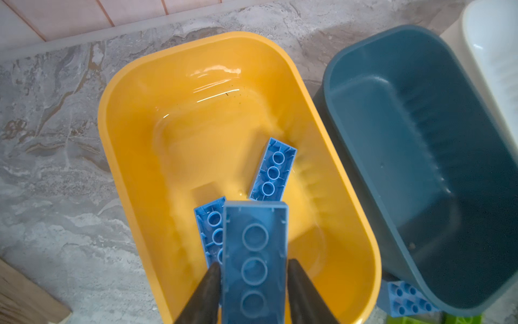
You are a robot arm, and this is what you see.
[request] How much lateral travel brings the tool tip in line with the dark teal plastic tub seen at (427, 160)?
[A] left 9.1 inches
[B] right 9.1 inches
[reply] [B]
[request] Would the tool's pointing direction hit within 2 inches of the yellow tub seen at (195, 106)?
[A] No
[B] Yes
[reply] [A]
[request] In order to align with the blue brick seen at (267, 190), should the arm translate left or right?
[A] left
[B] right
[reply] [B]
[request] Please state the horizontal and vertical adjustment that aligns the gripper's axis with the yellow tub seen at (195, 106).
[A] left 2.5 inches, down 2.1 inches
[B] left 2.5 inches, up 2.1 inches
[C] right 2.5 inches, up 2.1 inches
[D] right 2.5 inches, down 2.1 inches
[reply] [B]
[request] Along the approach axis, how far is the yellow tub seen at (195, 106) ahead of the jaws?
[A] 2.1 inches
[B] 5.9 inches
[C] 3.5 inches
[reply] [B]
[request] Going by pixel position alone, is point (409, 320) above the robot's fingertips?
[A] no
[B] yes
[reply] [A]
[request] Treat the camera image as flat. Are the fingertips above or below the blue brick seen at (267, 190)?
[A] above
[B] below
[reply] [B]
